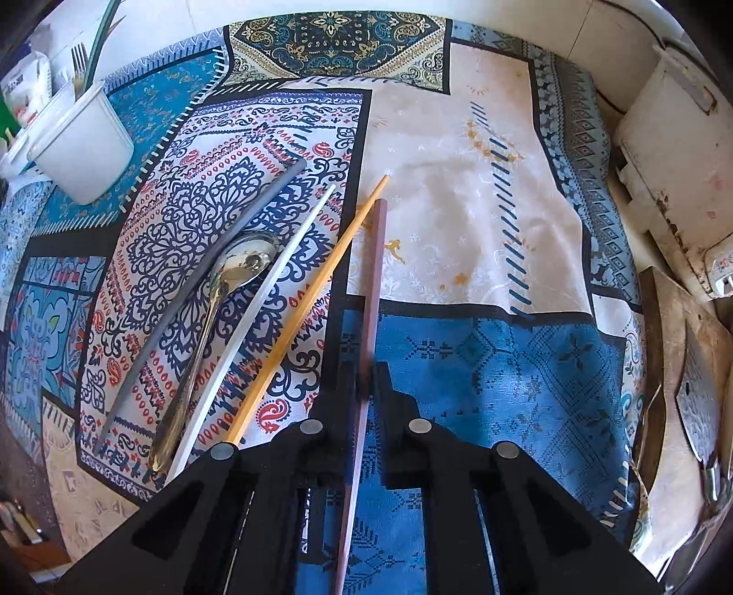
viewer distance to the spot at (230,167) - 16.7cm
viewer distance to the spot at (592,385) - 11.3cm
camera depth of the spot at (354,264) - 14.1cm
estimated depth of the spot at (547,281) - 14.1cm
